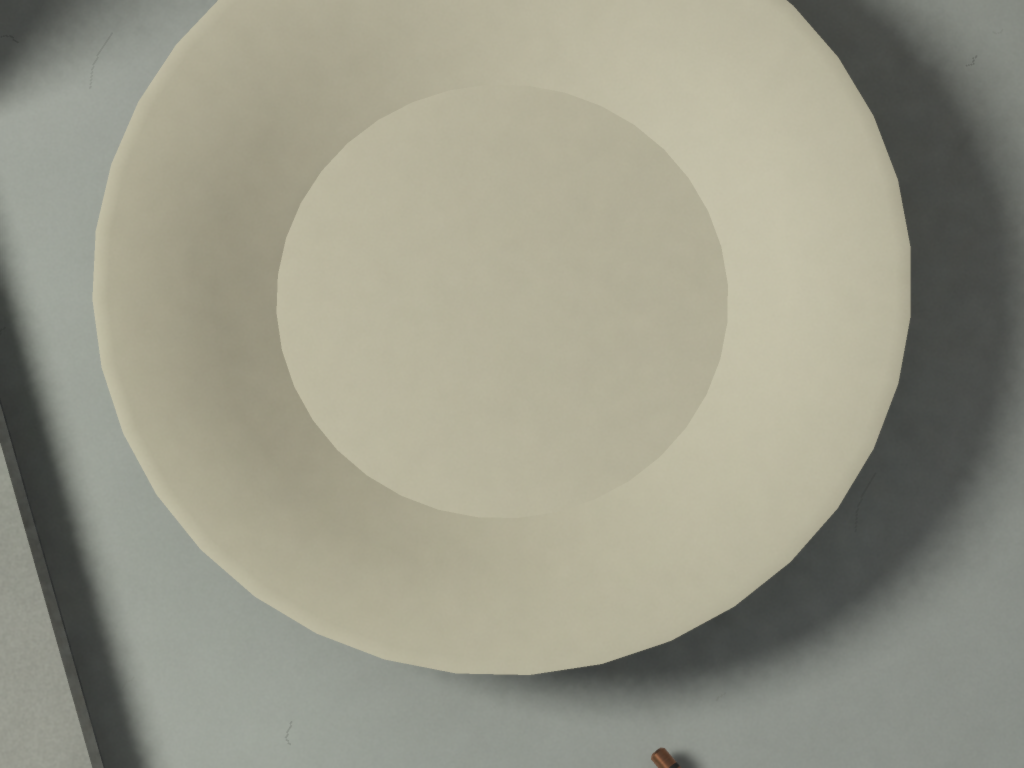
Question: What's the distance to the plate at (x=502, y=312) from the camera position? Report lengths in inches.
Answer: Close to 34.6 in.

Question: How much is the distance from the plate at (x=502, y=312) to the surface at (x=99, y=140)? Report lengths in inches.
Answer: approx 3.5 in

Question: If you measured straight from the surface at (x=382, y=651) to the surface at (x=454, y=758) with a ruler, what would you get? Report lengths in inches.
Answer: About 1.2 in apart.

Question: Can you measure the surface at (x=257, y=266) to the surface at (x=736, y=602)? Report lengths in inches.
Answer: ~4.7 in

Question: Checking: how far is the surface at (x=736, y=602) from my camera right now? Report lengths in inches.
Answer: Its depth is about 33.2 in.

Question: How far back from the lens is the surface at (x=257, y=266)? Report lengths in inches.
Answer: The depth is 34.6 in.

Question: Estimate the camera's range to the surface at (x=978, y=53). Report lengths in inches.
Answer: Depth: 35.3 in.

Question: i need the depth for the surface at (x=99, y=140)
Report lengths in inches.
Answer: Estimated at 35.1 in.

